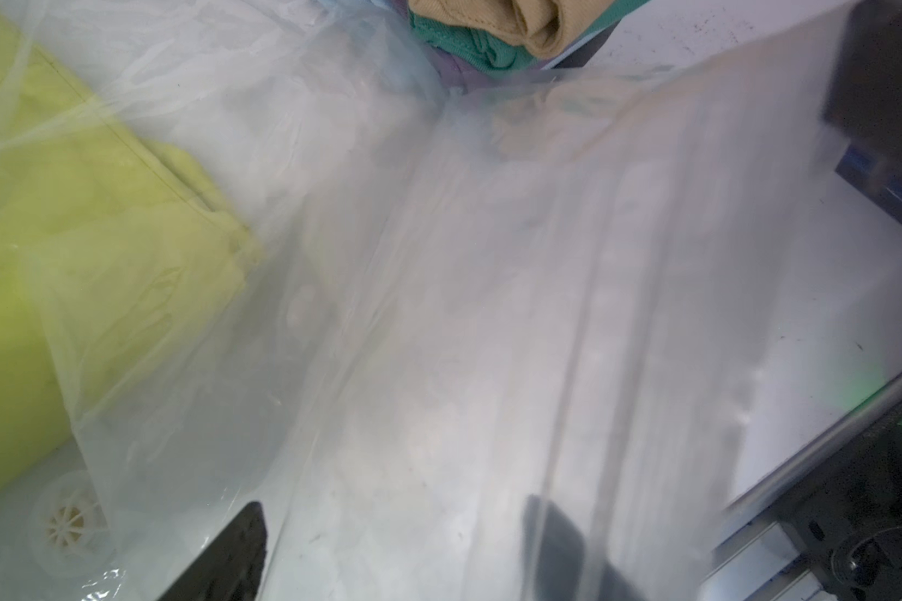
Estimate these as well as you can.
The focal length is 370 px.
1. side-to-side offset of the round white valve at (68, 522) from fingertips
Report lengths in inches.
left: 7.9
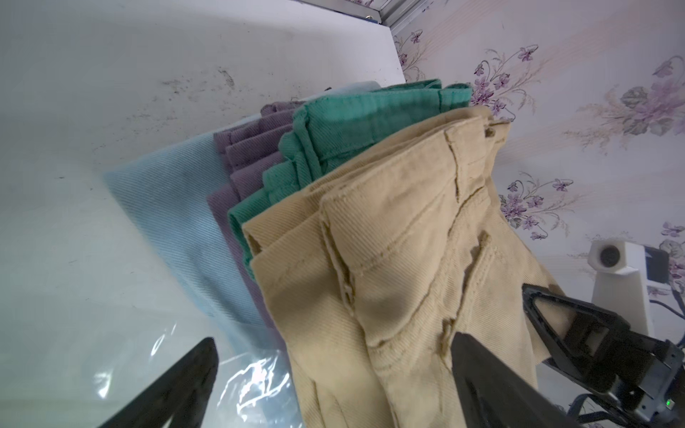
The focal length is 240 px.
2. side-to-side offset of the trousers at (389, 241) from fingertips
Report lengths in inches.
right: 0.9
